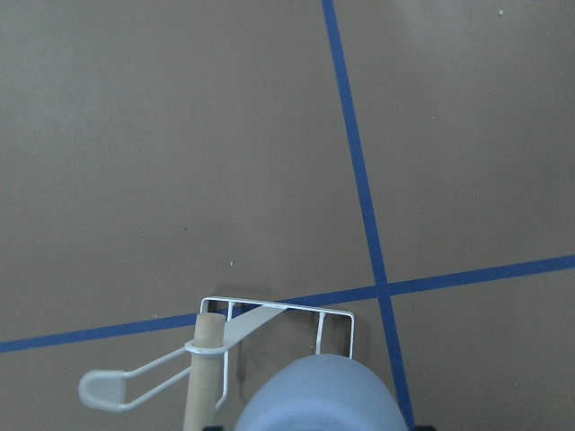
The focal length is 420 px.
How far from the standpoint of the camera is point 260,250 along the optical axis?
14.58 inches

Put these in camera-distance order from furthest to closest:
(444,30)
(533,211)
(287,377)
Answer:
1. (444,30)
2. (533,211)
3. (287,377)

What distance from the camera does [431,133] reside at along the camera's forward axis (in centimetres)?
35.2

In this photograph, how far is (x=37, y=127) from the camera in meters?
0.427

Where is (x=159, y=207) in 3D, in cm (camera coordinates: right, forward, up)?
(-12.1, 39.3, 0.9)

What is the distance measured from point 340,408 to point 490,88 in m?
0.293

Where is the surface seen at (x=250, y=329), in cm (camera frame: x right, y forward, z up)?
(-2.2, 24.1, -6.5)

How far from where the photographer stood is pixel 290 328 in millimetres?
358

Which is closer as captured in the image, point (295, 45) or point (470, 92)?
point (470, 92)

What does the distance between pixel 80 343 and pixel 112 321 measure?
0.133 ft

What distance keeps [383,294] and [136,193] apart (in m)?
0.246

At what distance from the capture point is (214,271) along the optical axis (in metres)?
0.377

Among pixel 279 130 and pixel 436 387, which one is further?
pixel 279 130

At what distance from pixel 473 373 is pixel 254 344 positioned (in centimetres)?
17.9

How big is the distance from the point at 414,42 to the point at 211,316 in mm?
297

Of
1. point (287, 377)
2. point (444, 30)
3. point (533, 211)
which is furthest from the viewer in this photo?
point (444, 30)

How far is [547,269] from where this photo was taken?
0.325 meters

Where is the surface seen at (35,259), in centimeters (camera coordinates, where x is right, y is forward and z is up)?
(-25.0, 41.3, -4.2)

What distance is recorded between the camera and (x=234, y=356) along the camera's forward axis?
36.5cm

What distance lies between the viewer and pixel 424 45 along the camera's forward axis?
0.360m

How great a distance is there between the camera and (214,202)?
0.383 m

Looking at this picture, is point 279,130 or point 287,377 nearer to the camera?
point 287,377

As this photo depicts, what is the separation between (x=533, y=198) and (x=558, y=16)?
15.4cm
